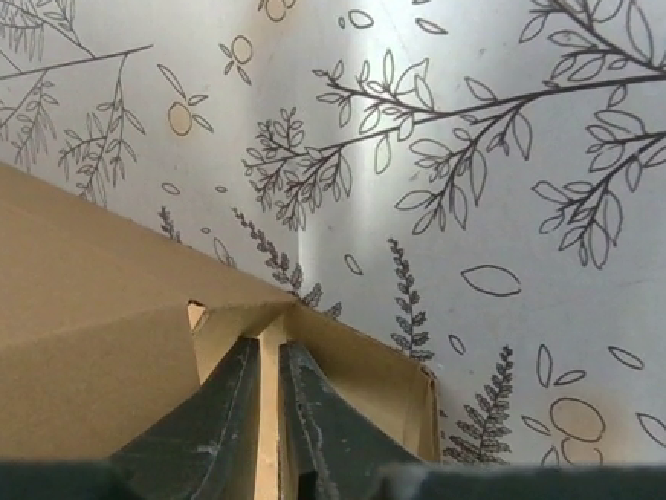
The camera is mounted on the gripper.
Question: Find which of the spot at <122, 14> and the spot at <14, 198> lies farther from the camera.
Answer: the spot at <14, 198>

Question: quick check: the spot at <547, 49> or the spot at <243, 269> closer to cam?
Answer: the spot at <547, 49>

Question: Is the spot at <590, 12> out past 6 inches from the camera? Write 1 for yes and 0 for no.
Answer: 0

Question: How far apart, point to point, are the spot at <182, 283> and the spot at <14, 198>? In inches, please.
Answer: approximately 3.0 inches

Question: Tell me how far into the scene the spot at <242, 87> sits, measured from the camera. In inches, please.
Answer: approximately 5.5 inches

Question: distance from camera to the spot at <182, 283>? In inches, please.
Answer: approximately 5.8 inches

